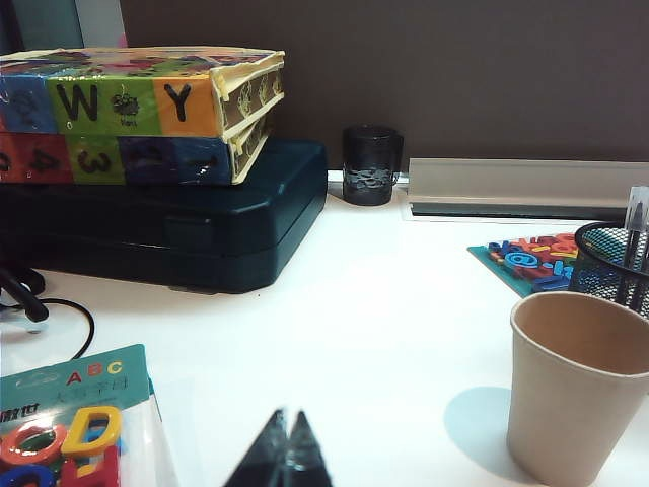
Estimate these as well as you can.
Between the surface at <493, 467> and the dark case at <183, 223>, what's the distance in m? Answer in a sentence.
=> The dark case at <183, 223> lies at a distance from the surface at <493, 467> of about 0.311 m.
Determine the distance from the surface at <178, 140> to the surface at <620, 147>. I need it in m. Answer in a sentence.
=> The surface at <178, 140> and the surface at <620, 147> are 0.628 m apart.
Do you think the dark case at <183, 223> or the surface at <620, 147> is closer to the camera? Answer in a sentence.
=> Between the surface at <620, 147> and the dark case at <183, 223>, the nearer to the camera turns out to be the dark case at <183, 223>.
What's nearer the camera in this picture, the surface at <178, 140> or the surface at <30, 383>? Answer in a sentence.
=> Of the two, the surface at <178, 140> and the surface at <30, 383>, the one nearest the camera is the surface at <30, 383>.
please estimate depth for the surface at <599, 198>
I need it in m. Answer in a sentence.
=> In camera coordinates, the surface at <599, 198> has a depth of 0.684 m.
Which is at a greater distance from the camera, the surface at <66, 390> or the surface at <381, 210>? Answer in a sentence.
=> In this photo, of the surface at <66, 390> and the surface at <381, 210>, the more distant one is the surface at <381, 210>.
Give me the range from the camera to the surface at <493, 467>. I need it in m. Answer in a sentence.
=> From the viewpoint of this photo, the surface at <493, 467> is 0.277 m away.
